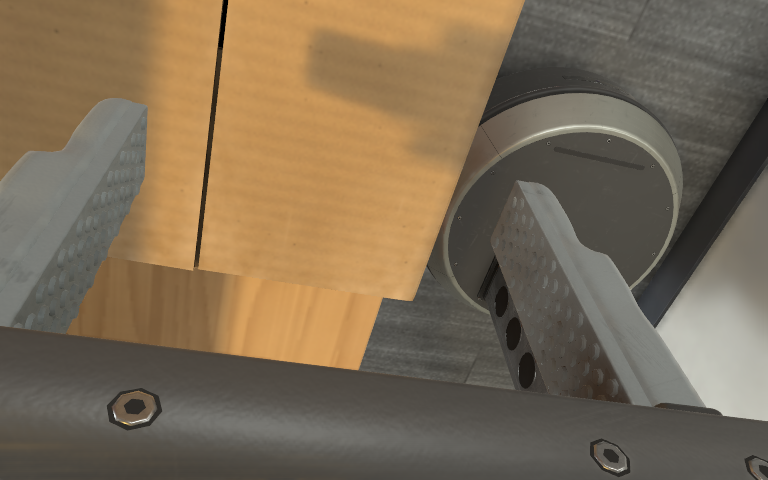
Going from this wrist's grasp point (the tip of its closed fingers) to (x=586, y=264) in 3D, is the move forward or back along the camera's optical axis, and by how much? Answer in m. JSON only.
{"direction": "back", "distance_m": 0.025}

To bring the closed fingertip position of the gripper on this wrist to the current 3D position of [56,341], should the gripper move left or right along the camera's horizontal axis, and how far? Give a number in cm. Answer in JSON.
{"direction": "left", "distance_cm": 2.1}

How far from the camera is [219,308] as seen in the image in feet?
1.384

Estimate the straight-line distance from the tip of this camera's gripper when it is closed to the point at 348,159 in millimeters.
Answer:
109

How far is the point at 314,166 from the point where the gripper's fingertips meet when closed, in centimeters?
11.1

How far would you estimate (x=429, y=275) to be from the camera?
5.168 feet

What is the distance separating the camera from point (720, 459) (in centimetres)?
7.1

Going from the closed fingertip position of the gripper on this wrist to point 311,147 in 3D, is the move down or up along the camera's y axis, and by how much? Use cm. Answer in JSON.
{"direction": "up", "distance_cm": 2.4}

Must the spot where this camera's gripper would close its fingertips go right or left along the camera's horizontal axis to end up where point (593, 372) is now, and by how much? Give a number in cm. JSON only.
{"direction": "right", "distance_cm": 4.9}

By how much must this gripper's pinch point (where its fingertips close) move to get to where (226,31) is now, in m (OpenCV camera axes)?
(-0.047, -0.062, 0.073)

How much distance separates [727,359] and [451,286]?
65.8cm

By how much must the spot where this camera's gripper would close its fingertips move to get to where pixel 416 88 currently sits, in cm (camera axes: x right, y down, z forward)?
(2.5, -4.6, 9.2)

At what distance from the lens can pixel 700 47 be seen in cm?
127.9

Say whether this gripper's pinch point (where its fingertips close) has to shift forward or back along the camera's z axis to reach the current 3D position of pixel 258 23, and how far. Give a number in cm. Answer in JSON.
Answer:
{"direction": "forward", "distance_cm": 7.2}

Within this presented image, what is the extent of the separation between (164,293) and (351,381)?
1.229ft

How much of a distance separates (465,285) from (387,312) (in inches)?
16.27

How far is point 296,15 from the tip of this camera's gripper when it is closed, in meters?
0.101

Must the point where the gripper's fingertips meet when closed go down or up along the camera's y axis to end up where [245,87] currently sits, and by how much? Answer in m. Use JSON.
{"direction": "up", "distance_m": 0.045}

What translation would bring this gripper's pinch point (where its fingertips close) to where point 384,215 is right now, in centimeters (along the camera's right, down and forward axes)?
(1.2, 0.4, 12.5)

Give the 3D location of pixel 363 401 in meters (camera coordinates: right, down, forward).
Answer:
(-0.002, 0.017, 0.064)
